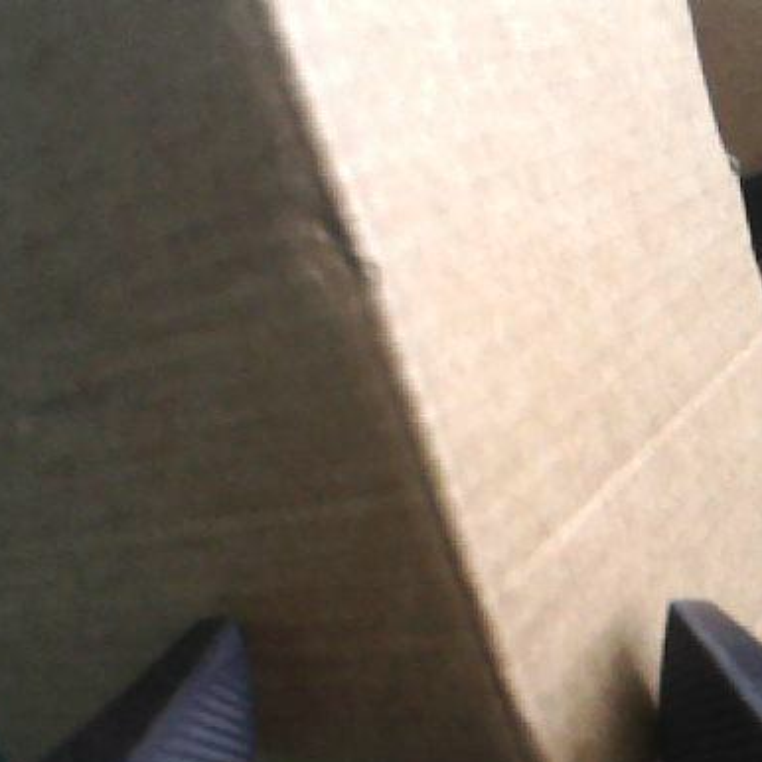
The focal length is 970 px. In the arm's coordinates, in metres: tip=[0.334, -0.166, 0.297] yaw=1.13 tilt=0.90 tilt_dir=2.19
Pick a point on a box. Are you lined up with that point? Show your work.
Box: pixel (512, 297)
Where the gripper would land if lowered vertically: (456, 680)
Offset right in the image ≈ -0.004 m
Offset up in the image ≈ 0.041 m
Image right, in the arm's axes = (cos(yaw), sin(yaw)) = (cos(1.13), sin(1.13)) = (0.427, 0.904)
Image up, in the arm's axes = (-sin(yaw), cos(yaw)) = (-0.904, 0.427)
Move = offset right * image right + offset up * image up = -0.004 * (0.427, 0.904) + 0.041 * (-0.904, 0.427) = (-0.039, 0.014) m
Goal = tip + move = (0.334, -0.166) + (-0.039, 0.014) = (0.295, -0.152) m
Distance to move = sqrt((-0.039)^2 + 0.014^2) = 0.041 m
Lined up (within 0.02 m)? 0.041 >= 0.02, so no
